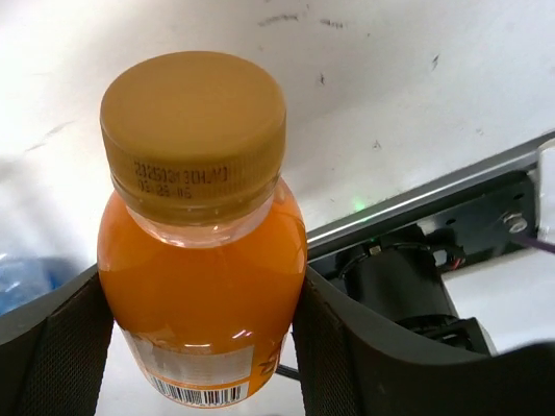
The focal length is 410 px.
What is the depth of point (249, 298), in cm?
10.1
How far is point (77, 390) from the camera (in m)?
0.11
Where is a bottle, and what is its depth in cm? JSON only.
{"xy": [202, 245], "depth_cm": 9.3}
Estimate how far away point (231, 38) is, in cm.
16.7
